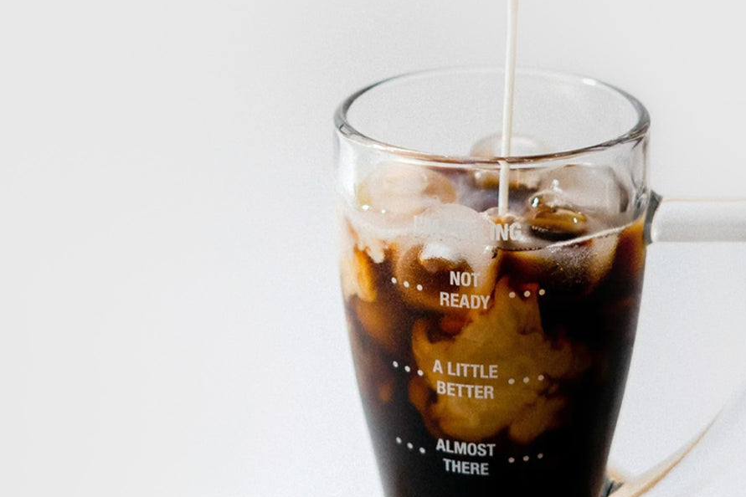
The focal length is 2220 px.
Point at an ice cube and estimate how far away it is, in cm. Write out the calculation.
Pixel: (403, 189)
Endpoints: (357, 192), (455, 187)
Size in the image = √((455 - 357)² + (192 - 187)²) = 98 px
True size ≈ 2.4 cm
Distance = focal length · true size / size in the image = 2220 · 2.4 / 98 = 54.4 cm
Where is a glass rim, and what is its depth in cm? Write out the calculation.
Pixel: (482, 161)
Endpoints: (334, 120), (648, 118)
Size in the image = √((648 - 334)² + (120 - 118)²) = 314 px
True size ≈ 7.8 cm
Distance = focal length · true size / size in the image = 2220 · 7.8 / 314 = 55.1 cm
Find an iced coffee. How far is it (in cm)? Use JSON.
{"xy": [491, 379], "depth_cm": 54.8}
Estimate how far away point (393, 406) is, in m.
0.570
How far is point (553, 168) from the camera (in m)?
0.534
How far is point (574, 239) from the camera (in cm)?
54.3
